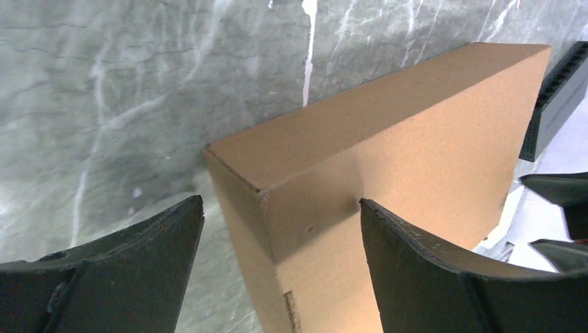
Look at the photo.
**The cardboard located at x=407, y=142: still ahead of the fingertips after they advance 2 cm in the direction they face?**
yes

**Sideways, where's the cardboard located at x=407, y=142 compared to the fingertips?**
I'd say 6.7 cm right.

